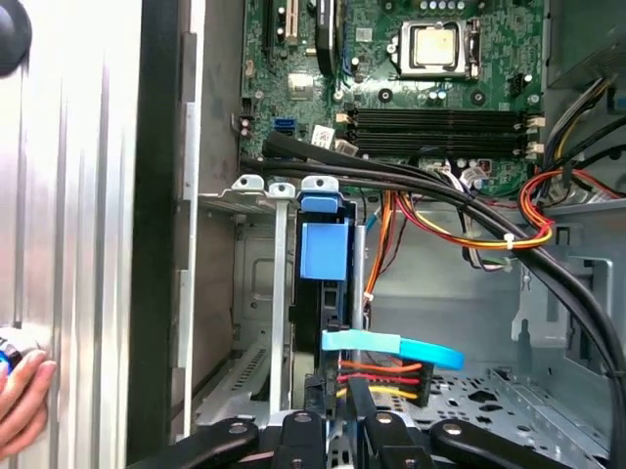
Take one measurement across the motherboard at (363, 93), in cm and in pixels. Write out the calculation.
True size ≈ 24.7 cm
Edges: (241, 91), (541, 98)
Apparent size = sqrt((541 - 241)^2 + (98 - 91)^2) = 300 px
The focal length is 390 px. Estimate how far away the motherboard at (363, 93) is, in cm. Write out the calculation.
Distance = focal length * true size / apparent size = 390 * 24.7 / 300 = 32.1 cm
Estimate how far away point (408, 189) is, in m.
0.258
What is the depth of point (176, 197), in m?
0.172
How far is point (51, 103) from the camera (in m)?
0.352
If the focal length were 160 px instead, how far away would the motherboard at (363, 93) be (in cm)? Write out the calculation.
Distance = focal length * true size / apparent size = 160 * 24.7 / 300 = 13.2 cm
